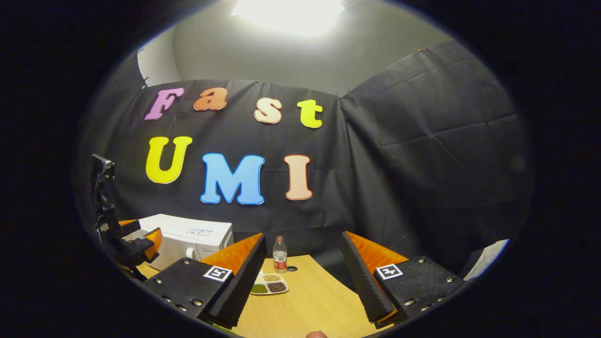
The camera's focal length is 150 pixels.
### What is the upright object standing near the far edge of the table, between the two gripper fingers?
A bottle

### Work out how far the spot seen at (187,236) is from point (392,171). Reply in plain English.
The 3D distance between the spot seen at (187,236) and point (392,171) comes to 94.3 centimeters.

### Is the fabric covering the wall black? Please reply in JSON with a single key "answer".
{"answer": "yes"}

### Less than 70 centimeters between the lens and the spot seen at (187,236)?
yep

### Work out how far point (281,174) is from the camera's viewpoint. Reply in plain English.
The camera is separated from point (281,174) by 84.7 centimeters.

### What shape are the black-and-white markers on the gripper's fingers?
The markers on the gripper's fingers are square.

